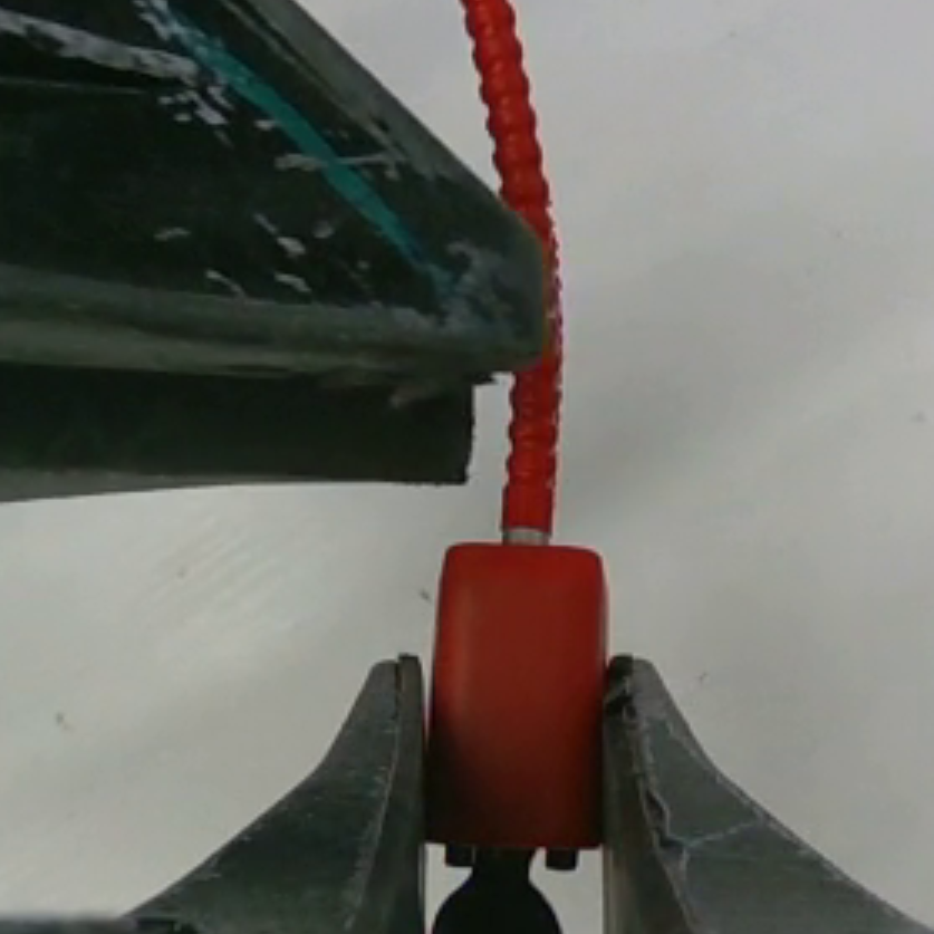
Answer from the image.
Q: How wide does the hand have to open to take the red lock? Measure in centimetres. Leave out the unit.
A: 1.6
Q: How long is the red lock, measured along its longest visible side? Measure in centimetres. Leave out the unit.
A: 3.0
